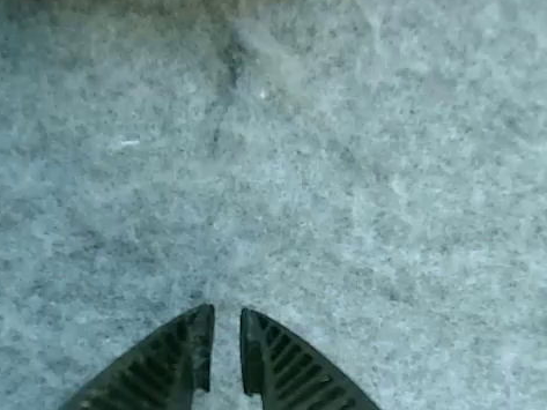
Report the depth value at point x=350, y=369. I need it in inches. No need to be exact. about 5 in
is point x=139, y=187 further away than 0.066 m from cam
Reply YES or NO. YES
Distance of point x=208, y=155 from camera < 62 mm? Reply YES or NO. NO
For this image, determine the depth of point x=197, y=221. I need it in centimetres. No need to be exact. about 14 cm
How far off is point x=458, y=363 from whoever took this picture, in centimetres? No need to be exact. about 14 cm
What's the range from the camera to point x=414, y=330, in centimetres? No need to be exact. about 14 cm
